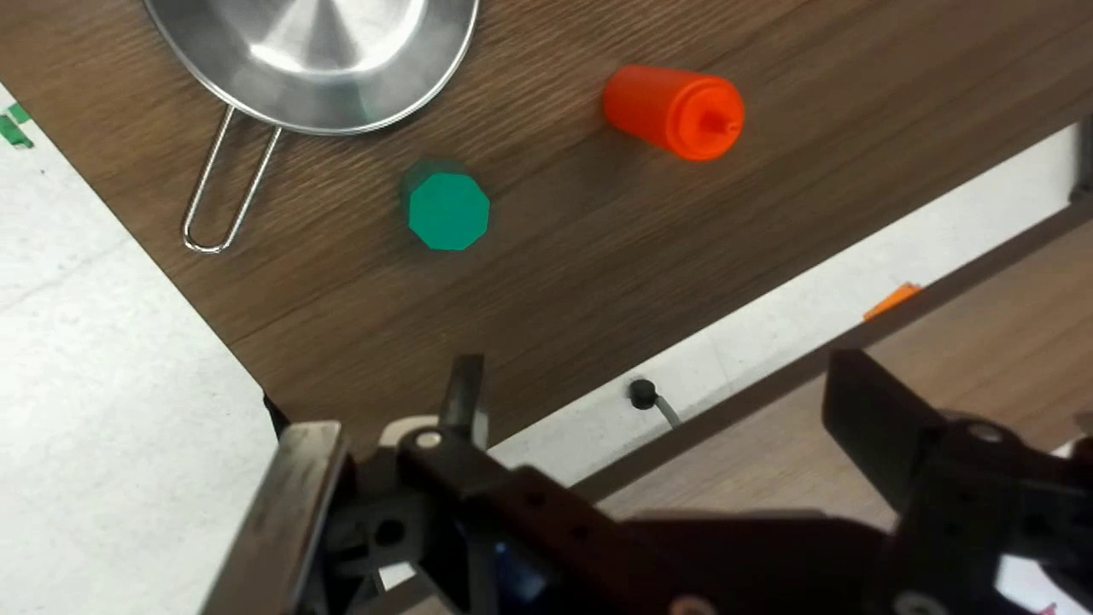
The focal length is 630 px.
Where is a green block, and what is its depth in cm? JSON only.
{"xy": [447, 211], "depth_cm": 28.5}
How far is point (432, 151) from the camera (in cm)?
31.6
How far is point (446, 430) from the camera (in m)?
0.12
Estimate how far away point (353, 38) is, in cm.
28.7
